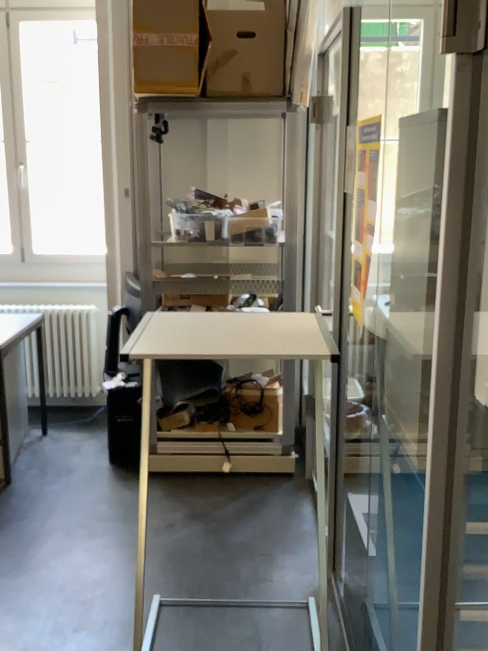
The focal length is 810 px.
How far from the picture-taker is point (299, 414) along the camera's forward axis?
13.7 ft

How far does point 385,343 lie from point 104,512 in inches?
81.5

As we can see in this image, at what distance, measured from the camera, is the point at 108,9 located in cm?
447

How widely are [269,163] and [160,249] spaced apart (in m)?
0.83

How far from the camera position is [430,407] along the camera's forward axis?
162 cm

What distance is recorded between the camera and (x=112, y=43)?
4485mm

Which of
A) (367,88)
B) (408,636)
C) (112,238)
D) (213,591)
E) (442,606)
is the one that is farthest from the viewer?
(112,238)

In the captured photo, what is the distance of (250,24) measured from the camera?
12.2 feet

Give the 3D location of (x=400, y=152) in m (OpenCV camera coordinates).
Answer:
(0.37, -0.41, 1.92)

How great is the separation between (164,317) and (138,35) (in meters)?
1.75

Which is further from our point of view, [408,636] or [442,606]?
[408,636]

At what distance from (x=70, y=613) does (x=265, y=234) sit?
199 centimetres

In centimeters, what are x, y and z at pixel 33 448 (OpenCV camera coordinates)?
(-120, 70, 454)

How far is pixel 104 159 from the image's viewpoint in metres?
4.66

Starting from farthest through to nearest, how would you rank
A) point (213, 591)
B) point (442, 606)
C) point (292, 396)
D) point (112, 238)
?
point (112, 238) > point (292, 396) > point (213, 591) > point (442, 606)

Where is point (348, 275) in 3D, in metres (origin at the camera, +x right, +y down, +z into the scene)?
(0.34, -0.16, 2.66)

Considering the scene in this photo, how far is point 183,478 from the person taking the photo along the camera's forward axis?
4153mm

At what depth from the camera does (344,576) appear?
120 inches

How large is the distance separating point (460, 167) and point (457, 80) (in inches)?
5.3

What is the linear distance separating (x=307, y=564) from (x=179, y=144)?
2.51 meters

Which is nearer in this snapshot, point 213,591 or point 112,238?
point 213,591

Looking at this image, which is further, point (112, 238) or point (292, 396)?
point (112, 238)

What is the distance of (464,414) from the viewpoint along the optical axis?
140 cm
